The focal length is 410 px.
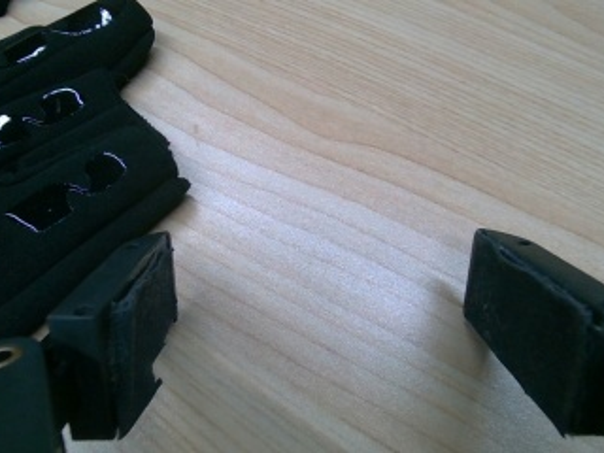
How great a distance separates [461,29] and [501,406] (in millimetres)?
140

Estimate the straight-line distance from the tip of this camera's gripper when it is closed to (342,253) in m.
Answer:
0.007

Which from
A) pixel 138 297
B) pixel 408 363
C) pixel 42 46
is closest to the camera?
pixel 138 297

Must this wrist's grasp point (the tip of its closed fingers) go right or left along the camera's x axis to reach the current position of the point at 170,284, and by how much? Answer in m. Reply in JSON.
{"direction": "left", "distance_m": 0.032}

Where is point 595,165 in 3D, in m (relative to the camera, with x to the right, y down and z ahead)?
(0.092, -0.019, 0.133)

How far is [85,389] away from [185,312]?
0.146 ft

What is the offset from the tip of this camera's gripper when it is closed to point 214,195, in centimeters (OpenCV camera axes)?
(-3.0, -1.6, 0.9)

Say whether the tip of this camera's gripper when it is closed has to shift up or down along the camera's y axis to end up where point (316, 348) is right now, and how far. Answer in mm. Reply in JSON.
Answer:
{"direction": "down", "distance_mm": 23}

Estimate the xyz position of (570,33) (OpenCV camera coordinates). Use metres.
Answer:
(0.106, -0.077, 0.166)

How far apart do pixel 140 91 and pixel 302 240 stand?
0.267ft

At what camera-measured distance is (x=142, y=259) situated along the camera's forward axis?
0.07 meters

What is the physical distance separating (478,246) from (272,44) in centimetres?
11.2

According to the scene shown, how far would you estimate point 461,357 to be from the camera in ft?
0.33

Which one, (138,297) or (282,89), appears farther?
(282,89)

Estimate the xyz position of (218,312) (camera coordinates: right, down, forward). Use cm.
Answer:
(-2.2, 2.2, 10.4)

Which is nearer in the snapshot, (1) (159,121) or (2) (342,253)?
(2) (342,253)

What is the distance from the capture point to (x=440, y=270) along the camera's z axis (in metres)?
0.11

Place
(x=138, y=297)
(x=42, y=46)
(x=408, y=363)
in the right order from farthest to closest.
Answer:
(x=42, y=46) > (x=408, y=363) > (x=138, y=297)

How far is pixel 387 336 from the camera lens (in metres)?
0.10

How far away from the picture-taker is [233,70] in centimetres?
14.9

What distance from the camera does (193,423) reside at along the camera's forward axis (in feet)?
0.30

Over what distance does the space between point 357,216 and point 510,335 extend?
5.4cm

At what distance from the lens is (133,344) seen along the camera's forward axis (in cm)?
6.4

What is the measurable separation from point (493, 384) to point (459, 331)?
1.4 cm

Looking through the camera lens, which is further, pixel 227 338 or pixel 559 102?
pixel 559 102

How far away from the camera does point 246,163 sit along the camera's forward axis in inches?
5.03

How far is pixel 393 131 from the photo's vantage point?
0.449 feet
